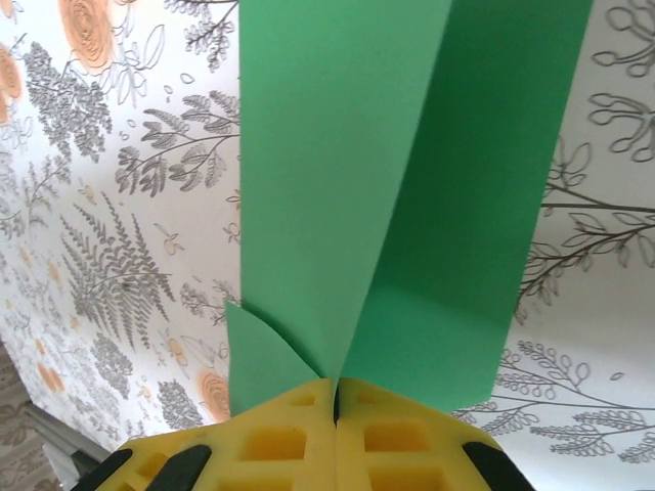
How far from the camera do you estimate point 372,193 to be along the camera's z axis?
9.9 centimetres

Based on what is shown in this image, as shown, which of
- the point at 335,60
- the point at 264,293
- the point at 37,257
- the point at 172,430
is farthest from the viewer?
the point at 37,257

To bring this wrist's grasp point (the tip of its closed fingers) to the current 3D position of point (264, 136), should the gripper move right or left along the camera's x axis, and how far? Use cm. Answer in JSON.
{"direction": "left", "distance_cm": 2.2}

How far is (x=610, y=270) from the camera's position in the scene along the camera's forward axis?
0.09 metres

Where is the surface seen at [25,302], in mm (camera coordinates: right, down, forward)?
(-306, 57, 396)

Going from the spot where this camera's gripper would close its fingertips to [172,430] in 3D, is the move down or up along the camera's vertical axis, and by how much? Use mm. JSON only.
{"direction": "down", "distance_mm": 93}

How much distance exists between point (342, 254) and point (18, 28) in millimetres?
224

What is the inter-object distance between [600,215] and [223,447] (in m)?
0.09

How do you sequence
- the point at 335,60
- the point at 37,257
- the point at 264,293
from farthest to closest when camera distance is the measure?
1. the point at 37,257
2. the point at 264,293
3. the point at 335,60

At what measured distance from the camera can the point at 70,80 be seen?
19.4 cm

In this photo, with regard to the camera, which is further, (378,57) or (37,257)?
(37,257)

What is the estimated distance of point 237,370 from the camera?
7.09 inches

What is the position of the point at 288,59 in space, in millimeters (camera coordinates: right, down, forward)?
(-12, -52, 112)

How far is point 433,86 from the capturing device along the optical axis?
0.09 meters

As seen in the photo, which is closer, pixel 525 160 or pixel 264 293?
pixel 525 160

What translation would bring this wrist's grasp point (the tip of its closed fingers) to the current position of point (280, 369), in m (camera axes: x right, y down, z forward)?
(-0.019, 0.009, 0.051)

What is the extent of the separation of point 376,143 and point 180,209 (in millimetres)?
111

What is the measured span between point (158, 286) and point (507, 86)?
19.2 centimetres

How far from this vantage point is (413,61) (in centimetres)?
8.5

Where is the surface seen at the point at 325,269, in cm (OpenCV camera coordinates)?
(-0.1, 0.7, 11.8)

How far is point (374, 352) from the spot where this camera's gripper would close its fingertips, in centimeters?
2.6

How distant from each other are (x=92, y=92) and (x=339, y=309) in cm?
16.2

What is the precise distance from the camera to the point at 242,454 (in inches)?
2.49

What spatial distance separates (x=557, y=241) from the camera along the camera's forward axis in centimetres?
9.1

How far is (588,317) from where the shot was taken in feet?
0.30

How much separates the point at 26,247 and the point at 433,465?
1.262 ft

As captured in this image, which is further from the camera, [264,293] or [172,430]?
[172,430]
